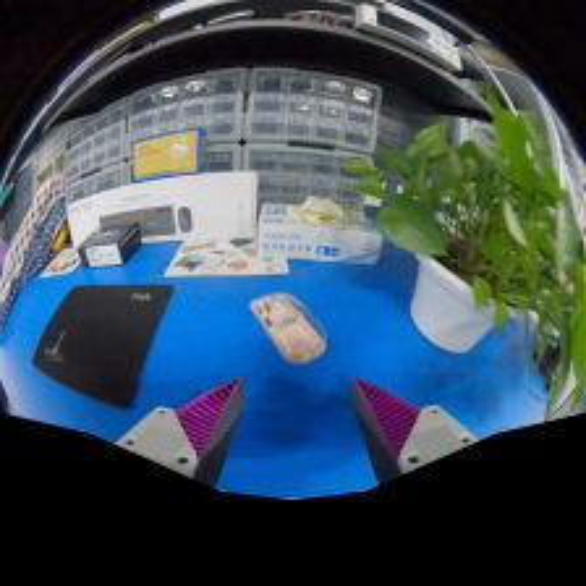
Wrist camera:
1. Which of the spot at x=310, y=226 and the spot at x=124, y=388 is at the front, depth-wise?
In this photo, of the spot at x=310, y=226 and the spot at x=124, y=388, the one closer to the camera is the spot at x=124, y=388.
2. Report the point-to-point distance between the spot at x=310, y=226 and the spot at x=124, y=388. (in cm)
The spot at x=124, y=388 lies at a distance from the spot at x=310, y=226 of about 35.5 centimeters.
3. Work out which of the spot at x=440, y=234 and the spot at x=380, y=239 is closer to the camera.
For the spot at x=440, y=234 versus the spot at x=380, y=239, closer to the camera is the spot at x=440, y=234.
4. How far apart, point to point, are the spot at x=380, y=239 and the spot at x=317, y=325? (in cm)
A string stretched from the spot at x=380, y=239 to the spot at x=317, y=325 would measure 21.7 centimeters.
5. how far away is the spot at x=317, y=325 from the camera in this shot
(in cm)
The camera is separated from the spot at x=317, y=325 by 28.0 centimeters.
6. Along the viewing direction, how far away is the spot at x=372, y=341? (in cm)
Along the camera's viewing axis, the spot at x=372, y=341 is 26.6 centimeters out.
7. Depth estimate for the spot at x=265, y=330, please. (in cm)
From where the picture was taken, the spot at x=265, y=330 is about 26.7 centimeters away.
